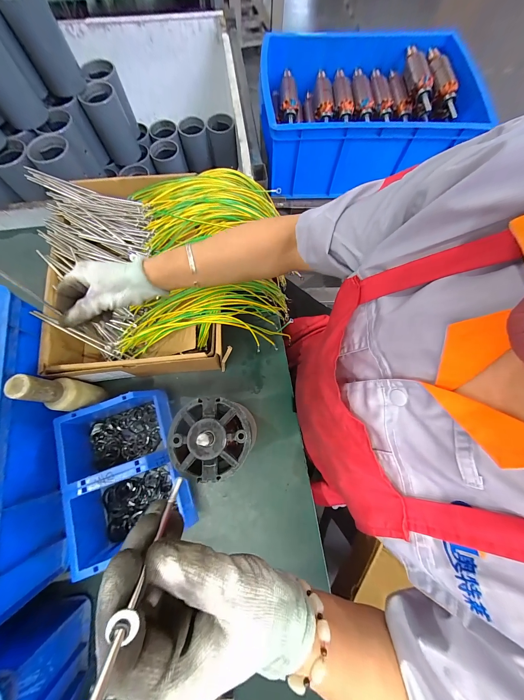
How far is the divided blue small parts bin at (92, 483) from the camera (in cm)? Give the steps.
Opposite edges: (59, 416), (100, 572)
Actual size ≈ 24.8 cm
Size in pixels = √((100 - 59)² + (572 - 416)²) = 161 px
Focal length ≈ 250 px
Distance = focal length × actual size / size in pixels = 250 × 24.8 / 161 = 38.5 cm
